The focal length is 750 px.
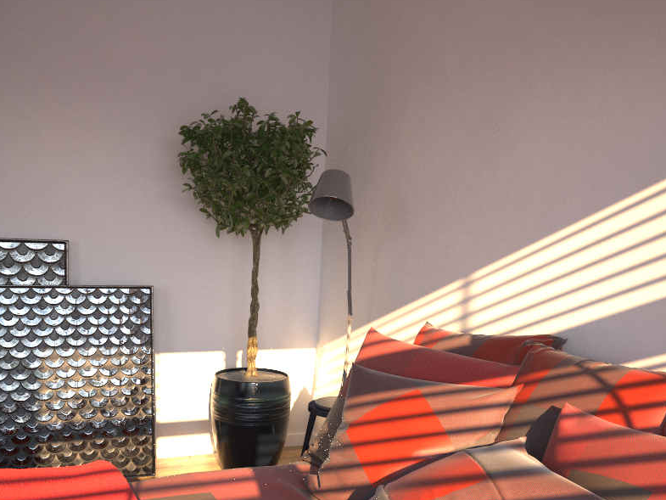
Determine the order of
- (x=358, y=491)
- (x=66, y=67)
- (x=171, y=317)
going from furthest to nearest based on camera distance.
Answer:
(x=171, y=317) → (x=66, y=67) → (x=358, y=491)

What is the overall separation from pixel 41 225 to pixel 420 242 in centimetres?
196

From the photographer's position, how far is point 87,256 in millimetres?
4032

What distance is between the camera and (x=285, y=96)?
449cm

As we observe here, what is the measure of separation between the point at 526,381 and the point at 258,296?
2.32 meters

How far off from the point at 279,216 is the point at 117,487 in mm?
2033

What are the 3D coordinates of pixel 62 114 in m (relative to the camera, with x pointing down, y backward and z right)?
(-0.70, -3.95, -1.40)

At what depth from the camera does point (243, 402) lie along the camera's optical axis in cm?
388

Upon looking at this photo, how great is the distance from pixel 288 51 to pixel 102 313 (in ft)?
6.07

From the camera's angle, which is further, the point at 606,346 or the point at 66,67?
the point at 66,67

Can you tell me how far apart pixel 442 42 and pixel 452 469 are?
227 cm

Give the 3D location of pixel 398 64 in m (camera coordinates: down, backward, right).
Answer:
(-0.93, -3.88, 0.33)

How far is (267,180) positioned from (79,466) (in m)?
1.85

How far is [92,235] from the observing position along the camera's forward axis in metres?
4.04

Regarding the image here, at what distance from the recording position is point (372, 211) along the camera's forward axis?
4080 mm

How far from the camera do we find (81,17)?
3.98 m

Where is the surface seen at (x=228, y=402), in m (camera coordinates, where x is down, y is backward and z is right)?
(0.80, -3.90, -0.55)

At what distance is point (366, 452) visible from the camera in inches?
90.0

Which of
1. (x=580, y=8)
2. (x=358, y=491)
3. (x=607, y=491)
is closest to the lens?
(x=607, y=491)

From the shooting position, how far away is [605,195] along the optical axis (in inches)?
103

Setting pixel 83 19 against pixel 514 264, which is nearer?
pixel 514 264

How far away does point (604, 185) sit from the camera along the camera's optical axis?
2.61m

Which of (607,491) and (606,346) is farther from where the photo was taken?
(606,346)
